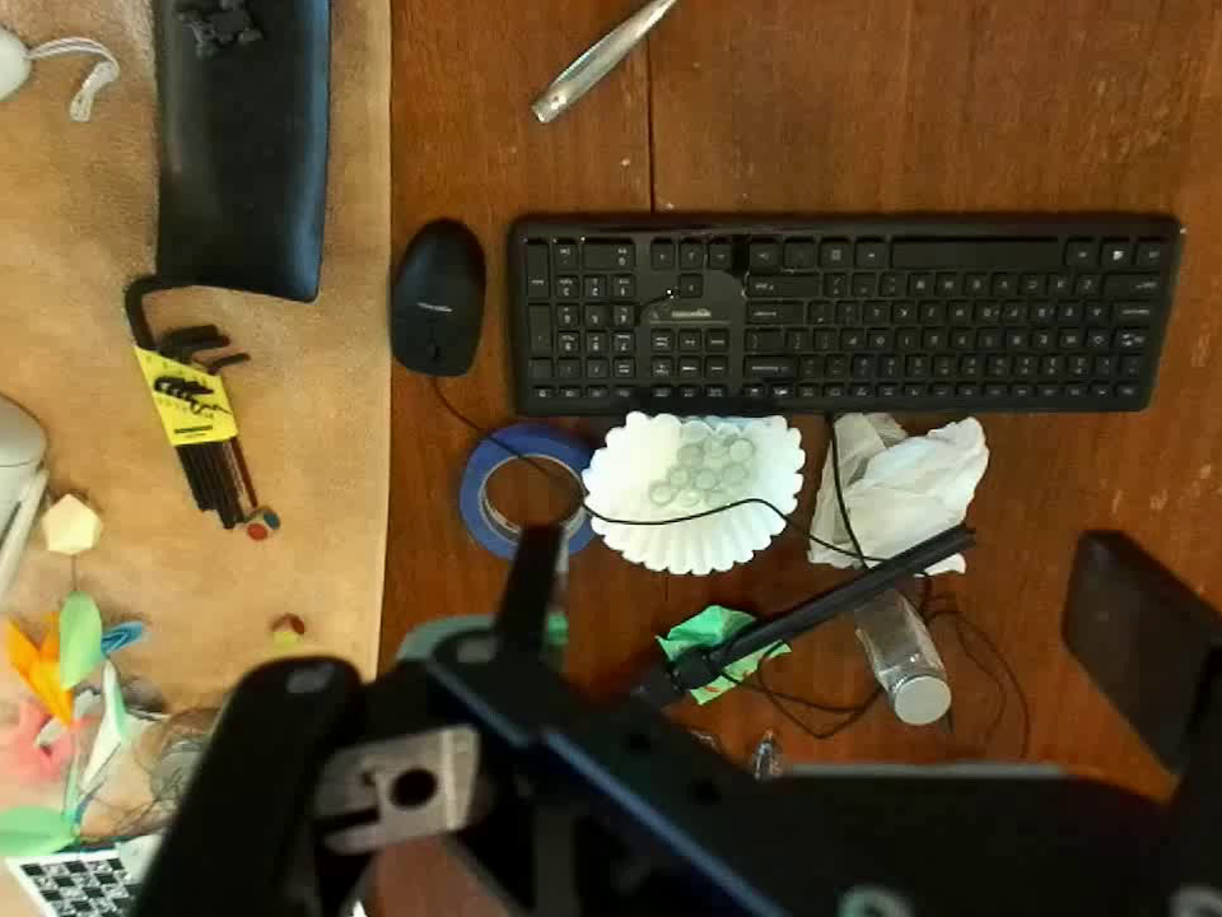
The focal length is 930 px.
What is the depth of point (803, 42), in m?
0.575
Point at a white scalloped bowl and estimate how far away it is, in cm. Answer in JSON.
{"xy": [677, 466], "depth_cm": 66.5}
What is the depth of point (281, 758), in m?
0.094
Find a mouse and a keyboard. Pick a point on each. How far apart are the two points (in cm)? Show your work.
Mouse: pixel (441, 282), depth ≈ 61.6 cm
Keyboard: pixel (684, 313), depth ≈ 63.4 cm
Gap in the image plane ≈ 16.2 cm
Depth gap = 63.4 - 61.6 = 1.8 cm
Distance = sqrt(gap in the image plane^2 + depth gap^2) = sqrt(16.2^2 + 1.8^2) = 16.3 cm
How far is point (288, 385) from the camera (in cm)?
66.7
